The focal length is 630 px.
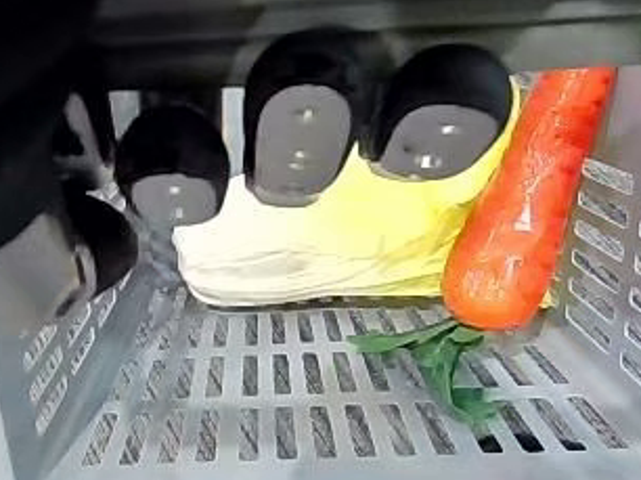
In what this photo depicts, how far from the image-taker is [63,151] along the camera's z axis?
0.083m

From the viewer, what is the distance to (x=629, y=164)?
0.301 metres

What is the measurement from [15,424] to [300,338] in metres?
0.164

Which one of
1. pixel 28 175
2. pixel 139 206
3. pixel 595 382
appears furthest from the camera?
pixel 595 382

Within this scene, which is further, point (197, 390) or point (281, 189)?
point (197, 390)

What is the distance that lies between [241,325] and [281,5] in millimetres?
290

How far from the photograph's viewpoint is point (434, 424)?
296 mm

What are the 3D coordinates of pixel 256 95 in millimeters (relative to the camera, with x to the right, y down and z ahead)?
(-8, -19, 83)

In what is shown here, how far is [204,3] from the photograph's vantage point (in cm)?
7.6

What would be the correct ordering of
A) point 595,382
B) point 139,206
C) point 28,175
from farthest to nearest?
point 595,382
point 139,206
point 28,175

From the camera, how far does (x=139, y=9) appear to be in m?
0.075

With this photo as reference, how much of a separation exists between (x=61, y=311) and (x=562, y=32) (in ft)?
0.254

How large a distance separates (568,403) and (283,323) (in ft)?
0.455

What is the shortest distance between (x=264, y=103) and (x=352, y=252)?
0.282 metres

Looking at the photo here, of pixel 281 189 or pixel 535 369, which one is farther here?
pixel 535 369

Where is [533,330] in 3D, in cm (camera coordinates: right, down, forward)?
(10.3, 4.5, 35.4)

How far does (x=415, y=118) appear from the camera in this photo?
0.086 metres

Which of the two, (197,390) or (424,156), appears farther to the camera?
(197,390)

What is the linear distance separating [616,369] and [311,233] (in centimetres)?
15.1

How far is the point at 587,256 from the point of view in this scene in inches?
13.14

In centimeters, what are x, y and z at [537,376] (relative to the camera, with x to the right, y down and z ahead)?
(9.5, 6.2, 32.1)

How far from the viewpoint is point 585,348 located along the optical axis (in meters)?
0.329

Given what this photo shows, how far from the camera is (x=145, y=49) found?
81mm
